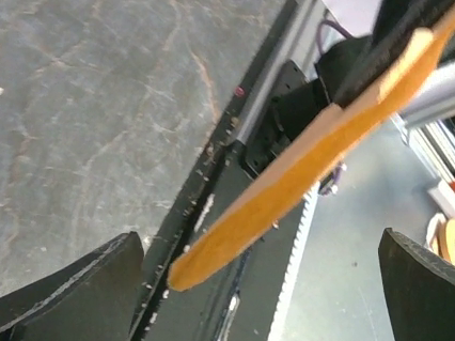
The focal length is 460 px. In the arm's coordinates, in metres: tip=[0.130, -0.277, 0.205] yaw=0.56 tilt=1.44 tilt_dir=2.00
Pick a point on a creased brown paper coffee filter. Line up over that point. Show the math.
Creased brown paper coffee filter: pixel (339, 128)
Where the gripper would land: (26, 328)
Gap right in the picture ≈ -0.013 m, after correcting for the viewing angle (in raw pixels, the point is right of the landing spot)
Gap up in the picture ≈ 0.015 m
Picture right, in the arm's axes = (cos(yaw), sin(yaw)) = (cos(0.56), sin(0.56)) = (0.847, 0.531)
Picture up, in the arm's axes = (-sin(yaw), cos(yaw)) = (-0.531, 0.847)
Move = gap right * picture right + gap up * picture up = -0.013 * (0.847, 0.531) + 0.015 * (-0.531, 0.847) = (-0.019, 0.006) m
Goal = tip + move = (0.130, -0.277) + (-0.019, 0.006) = (0.111, -0.271) m
Length of the move = sqrt((-0.019)^2 + 0.006^2) = 0.01992 m
Lined up already (within 0.02 m)? 0.01992 < 0.02, so yes
